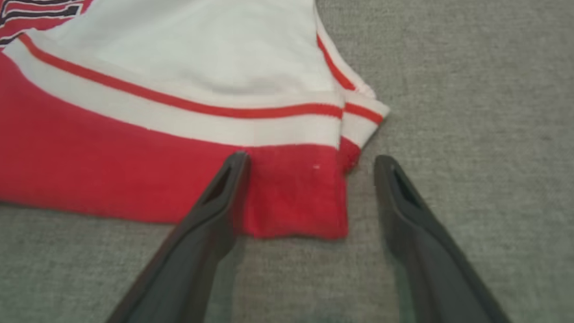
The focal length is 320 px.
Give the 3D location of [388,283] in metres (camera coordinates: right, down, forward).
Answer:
(0.027, 0.032, 0.084)

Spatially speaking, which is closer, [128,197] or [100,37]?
[128,197]

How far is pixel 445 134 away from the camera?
0.334 feet

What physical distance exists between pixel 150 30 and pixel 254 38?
4.7cm

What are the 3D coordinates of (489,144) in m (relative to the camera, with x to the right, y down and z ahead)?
(0.066, -0.005, 0.098)

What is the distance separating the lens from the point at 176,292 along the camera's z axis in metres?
0.066

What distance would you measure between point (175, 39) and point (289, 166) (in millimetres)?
77

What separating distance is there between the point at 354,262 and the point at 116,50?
0.122 meters

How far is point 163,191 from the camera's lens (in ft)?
0.349

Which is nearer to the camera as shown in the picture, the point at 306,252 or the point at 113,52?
the point at 306,252

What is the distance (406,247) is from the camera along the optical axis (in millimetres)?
77

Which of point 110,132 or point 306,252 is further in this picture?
point 110,132

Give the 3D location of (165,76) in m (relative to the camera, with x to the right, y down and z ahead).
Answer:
(-0.045, -0.032, 0.121)

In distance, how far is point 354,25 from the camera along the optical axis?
0.134 metres

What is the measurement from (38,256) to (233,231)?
0.064m

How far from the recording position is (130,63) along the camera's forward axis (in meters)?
0.126

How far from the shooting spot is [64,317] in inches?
3.65

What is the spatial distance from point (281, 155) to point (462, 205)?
56 mm

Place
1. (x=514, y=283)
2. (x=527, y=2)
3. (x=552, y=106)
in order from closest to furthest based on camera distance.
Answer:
(x=514, y=283)
(x=552, y=106)
(x=527, y=2)

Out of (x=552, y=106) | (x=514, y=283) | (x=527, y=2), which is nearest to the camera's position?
(x=514, y=283)

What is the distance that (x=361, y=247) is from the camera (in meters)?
0.089

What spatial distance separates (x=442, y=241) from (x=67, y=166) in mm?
120

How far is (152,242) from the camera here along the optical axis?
0.326 ft
